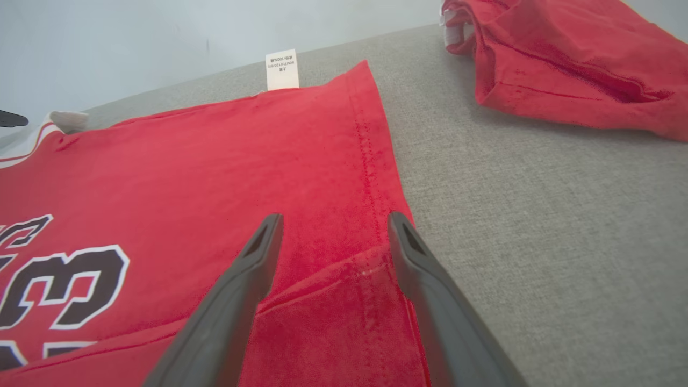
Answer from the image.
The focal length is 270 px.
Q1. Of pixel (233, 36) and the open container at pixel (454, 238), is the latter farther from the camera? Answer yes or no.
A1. Not in this picture

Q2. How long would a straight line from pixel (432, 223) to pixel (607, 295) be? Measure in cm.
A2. 7.1 cm

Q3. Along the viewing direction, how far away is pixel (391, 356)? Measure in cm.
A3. 9.8 cm

